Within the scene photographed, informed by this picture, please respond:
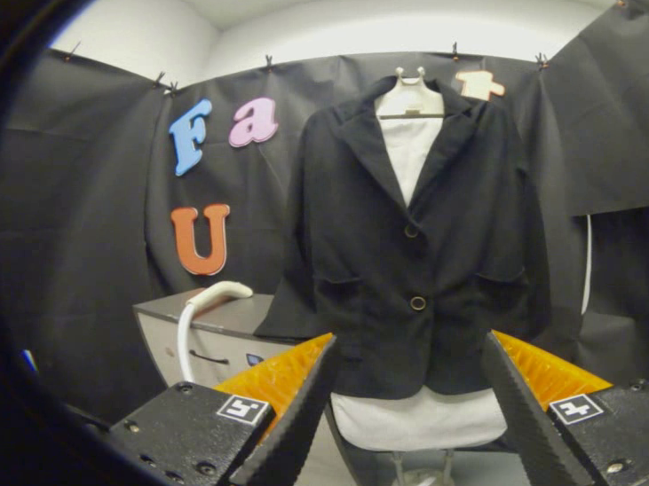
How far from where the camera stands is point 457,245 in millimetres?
394

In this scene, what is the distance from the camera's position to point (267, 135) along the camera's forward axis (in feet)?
3.20

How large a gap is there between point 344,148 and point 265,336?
1.276 feet

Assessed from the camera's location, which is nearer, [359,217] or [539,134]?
[359,217]

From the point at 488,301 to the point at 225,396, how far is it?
405mm

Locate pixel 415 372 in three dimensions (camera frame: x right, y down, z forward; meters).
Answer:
(0.124, 0.234, 0.385)

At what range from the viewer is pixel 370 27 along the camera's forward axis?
1.06 metres

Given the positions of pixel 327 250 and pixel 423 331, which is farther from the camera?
pixel 327 250

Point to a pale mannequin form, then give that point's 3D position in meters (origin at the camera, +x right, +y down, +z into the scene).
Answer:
(410, 142), at (0.138, -0.197, 0.441)

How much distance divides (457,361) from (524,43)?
1.54m

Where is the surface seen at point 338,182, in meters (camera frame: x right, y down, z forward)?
(0.020, -0.113, 0.460)

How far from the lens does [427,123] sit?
44.2 centimetres

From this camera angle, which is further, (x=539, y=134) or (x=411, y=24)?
(x=411, y=24)

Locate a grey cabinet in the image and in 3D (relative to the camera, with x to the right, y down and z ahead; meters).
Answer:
[222,337], at (-0.211, 0.204, 0.499)

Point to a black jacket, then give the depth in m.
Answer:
(408, 248), 0.412 m

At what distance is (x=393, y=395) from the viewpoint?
387 millimetres

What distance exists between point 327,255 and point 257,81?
998 mm

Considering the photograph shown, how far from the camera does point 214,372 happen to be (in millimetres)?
516

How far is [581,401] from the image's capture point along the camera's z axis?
0.05 metres

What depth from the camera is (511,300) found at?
36.3 centimetres
